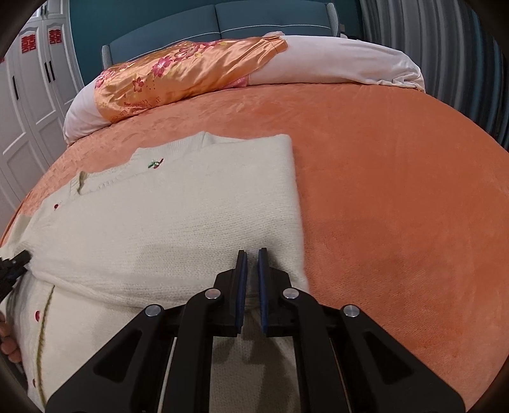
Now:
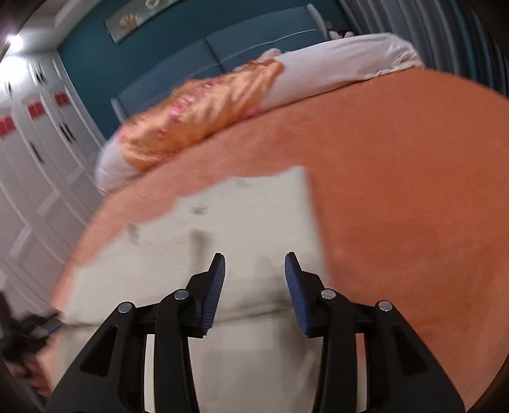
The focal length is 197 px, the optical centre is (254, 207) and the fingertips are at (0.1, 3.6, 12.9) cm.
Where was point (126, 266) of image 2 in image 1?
[62, 216]
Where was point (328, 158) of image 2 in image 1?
[317, 139]
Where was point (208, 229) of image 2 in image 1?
[160, 185]
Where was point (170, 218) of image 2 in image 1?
[124, 169]
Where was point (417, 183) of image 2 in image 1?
[413, 187]
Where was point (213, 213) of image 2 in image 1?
[171, 168]
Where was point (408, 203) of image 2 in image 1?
[403, 204]
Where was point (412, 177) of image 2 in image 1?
[407, 179]
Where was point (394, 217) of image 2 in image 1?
[386, 216]
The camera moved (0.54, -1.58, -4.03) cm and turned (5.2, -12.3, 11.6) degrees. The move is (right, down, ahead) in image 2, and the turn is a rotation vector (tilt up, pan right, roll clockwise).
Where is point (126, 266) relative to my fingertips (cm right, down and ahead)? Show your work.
Match in image 1: (62, 216)
Lens distortion: too large to triangulate
Estimated depth ≈ 26.2 cm
Right of the camera ≈ -20.9 cm
Down from the camera ≈ 9.7 cm
Offset = (right, down, depth) − fingertips = (-20.9, 9.7, 26.2) − (0.1, 3.6, 12.9) = (-21.0, 6.1, 13.3) cm
Between the fingers? no
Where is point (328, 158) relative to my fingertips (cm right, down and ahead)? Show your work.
Match in image 1: (317, 139)
Lens distortion: too large to triangulate
Estimated depth ≈ 24.3 cm
Right of the camera ≈ 9.9 cm
Down from the camera ≈ -6.6 cm
Offset = (right, down, depth) − fingertips = (9.9, -6.6, 24.3) − (0.1, 3.6, 12.9) = (9.8, -10.2, 11.4) cm
Between the fingers? no
